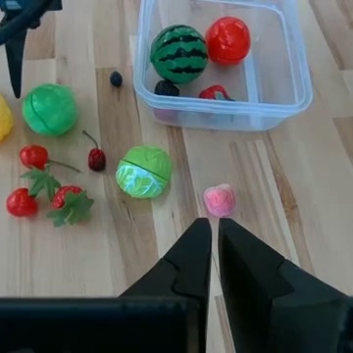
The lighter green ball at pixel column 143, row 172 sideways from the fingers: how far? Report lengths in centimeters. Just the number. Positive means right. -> -5.3
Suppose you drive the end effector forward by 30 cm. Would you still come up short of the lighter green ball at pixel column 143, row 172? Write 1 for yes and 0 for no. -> 0
